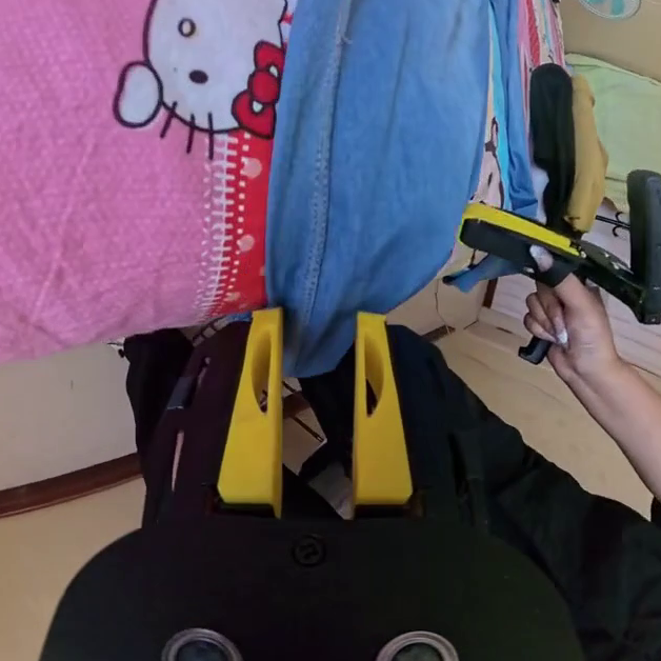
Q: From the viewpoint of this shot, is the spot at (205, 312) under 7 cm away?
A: No.
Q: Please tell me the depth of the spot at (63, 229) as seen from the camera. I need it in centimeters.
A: 7.7 cm.
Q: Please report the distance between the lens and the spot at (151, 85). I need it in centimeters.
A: 7.3 cm.
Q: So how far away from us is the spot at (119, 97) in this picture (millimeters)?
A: 68 mm.
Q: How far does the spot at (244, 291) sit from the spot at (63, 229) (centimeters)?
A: 9.5 cm.
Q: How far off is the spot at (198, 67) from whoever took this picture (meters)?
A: 0.081 m.
